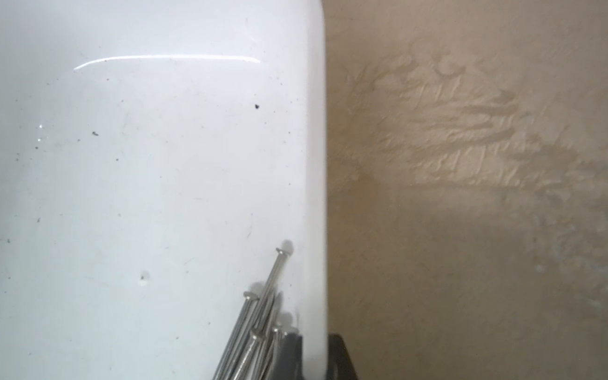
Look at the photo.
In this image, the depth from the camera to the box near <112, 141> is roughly 16.1 centimeters.
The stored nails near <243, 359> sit 13.0 centimeters from the camera.
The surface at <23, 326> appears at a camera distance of 14.7 centimeters.
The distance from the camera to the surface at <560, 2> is 12.6 centimeters.
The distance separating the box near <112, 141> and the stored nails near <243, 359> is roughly 11.7 centimeters.
